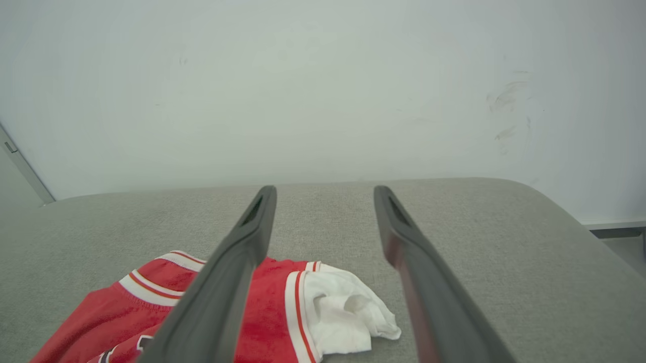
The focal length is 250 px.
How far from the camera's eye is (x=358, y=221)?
371 millimetres

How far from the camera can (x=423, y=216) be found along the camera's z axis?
37.1 cm

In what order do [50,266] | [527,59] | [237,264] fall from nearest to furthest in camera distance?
1. [237,264]
2. [50,266]
3. [527,59]

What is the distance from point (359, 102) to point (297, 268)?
426 millimetres

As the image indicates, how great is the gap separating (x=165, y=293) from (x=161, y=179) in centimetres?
57.9

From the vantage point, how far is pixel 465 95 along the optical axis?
0.557m

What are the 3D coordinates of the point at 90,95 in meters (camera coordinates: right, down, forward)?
(-0.602, -0.217, 0.612)

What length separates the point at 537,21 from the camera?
48.2 cm

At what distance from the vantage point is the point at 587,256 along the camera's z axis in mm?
288

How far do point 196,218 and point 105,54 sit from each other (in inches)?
19.54

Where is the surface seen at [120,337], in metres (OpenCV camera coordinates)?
(-0.186, 0.147, 0.216)

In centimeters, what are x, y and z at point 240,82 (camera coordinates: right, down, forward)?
(-19.1, -22.6, 57.6)

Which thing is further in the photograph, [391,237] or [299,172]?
[299,172]

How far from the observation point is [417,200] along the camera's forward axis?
1.356 feet

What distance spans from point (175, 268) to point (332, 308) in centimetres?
17.8

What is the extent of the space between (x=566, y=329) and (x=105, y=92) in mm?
949

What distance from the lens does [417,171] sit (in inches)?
25.67

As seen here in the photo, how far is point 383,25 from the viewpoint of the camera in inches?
19.90

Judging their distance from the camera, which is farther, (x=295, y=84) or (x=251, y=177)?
(x=251, y=177)

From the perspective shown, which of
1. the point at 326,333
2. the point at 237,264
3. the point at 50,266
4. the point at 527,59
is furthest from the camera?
the point at 527,59

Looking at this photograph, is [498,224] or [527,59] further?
[527,59]

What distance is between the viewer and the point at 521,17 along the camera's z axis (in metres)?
0.481

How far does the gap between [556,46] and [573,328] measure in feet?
1.888
